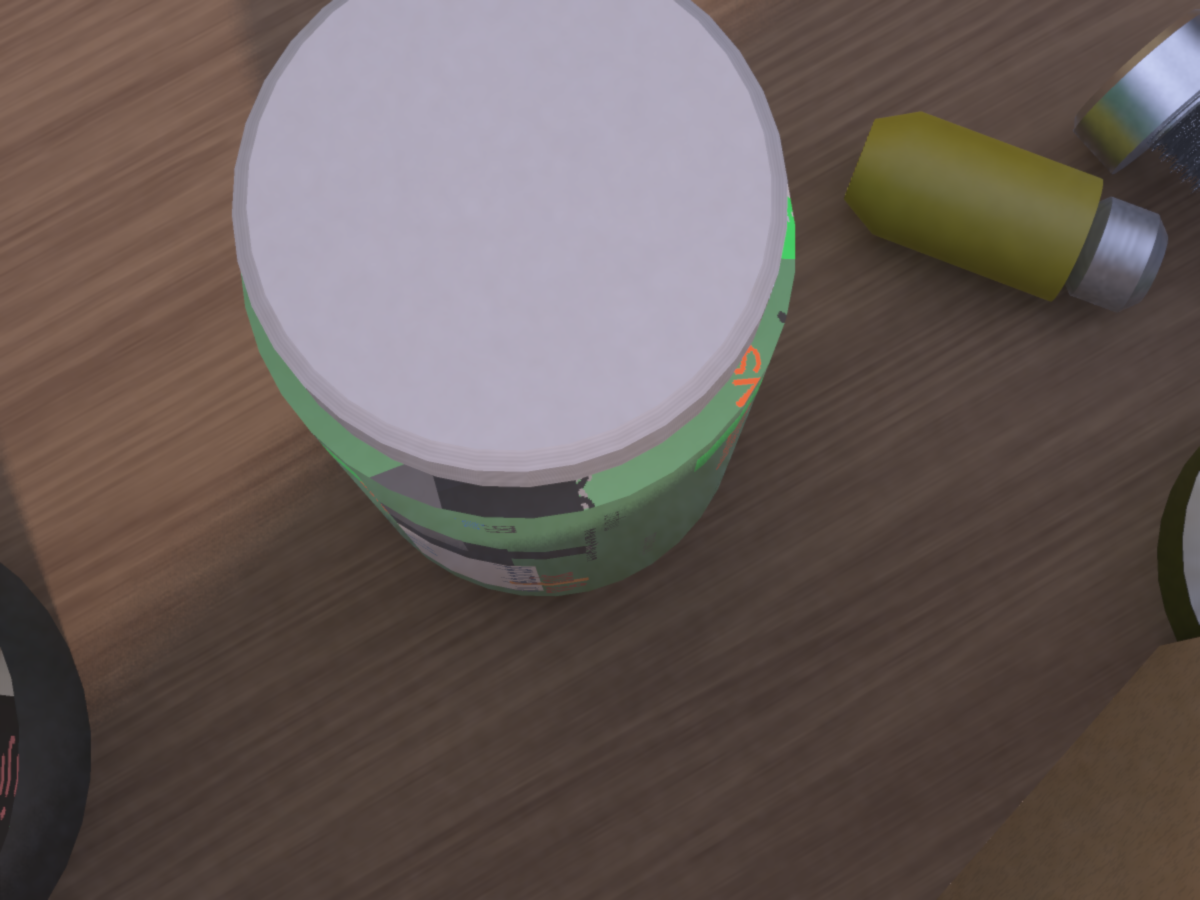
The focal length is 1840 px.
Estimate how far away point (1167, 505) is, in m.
0.322
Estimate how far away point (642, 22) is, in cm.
20.6
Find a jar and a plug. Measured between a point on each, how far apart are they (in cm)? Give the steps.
Jar: at (518, 270), depth: about 20.1 cm
Plug: at (1003, 212), depth: about 31.0 cm
Offset across the image: about 8.0 cm
Depth offset = 31.0 - 20.1 = 10.9 cm
Distance = sqrt(offset across the image^2 + depth offset^2) = sqrt(8.0^2 + 10.9^2) = 13.5 cm
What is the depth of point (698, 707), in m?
0.318
